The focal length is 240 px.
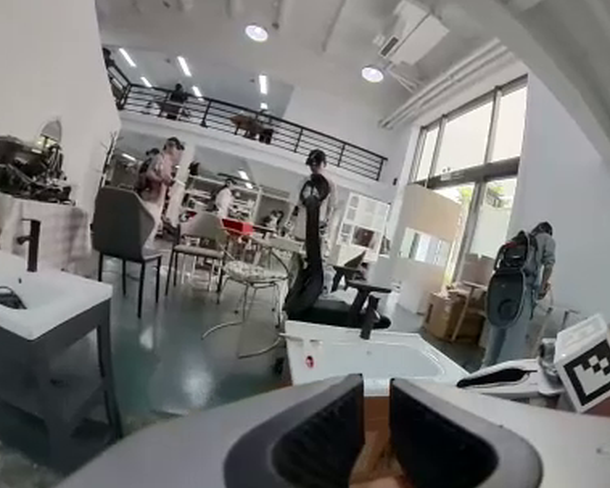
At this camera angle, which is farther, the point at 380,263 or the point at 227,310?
the point at 380,263

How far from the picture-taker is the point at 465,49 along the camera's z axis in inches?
138.32

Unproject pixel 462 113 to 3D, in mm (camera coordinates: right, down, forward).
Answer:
(3282, -3010, 4287)

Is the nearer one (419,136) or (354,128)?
(419,136)

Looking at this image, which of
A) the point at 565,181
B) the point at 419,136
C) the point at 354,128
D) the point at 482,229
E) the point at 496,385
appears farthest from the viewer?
the point at 354,128

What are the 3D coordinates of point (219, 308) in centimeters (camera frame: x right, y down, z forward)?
(-78.7, 56.8, 220.6)

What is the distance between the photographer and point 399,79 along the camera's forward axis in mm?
5051

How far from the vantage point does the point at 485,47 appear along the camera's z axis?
2761 mm

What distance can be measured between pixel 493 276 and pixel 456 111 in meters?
4.858

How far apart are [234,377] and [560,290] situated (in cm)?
299.0

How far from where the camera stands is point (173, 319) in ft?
5.756

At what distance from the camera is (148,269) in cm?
281.1

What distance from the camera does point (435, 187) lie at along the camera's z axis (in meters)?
4.676

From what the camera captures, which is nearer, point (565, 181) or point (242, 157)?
point (565, 181)

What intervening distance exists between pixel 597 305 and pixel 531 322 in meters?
0.828

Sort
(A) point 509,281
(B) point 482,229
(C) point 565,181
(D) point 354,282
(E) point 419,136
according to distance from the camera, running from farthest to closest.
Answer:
(E) point 419,136 → (B) point 482,229 → (C) point 565,181 → (A) point 509,281 → (D) point 354,282

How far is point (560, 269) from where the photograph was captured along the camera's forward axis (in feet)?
5.300

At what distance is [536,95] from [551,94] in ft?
0.840

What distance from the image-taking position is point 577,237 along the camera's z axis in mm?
1498

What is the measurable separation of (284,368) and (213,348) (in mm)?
487

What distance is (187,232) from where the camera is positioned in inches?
94.56

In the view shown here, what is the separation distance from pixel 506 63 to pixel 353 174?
4.403 meters

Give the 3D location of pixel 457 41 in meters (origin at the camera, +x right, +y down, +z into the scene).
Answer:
(2.710, -4.195, 3.450)
